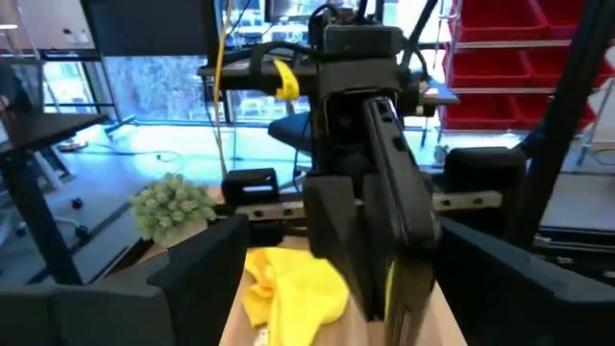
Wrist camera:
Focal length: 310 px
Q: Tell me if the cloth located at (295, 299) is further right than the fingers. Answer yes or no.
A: No
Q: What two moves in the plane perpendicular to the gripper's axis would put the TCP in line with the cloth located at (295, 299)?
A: Left: 1.3 in, down: 10.8 in
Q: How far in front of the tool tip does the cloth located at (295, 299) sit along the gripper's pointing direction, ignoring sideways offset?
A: 10.9 in
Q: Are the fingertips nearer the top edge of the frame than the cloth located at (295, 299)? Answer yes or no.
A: Yes
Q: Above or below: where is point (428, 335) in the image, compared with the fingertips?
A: Below
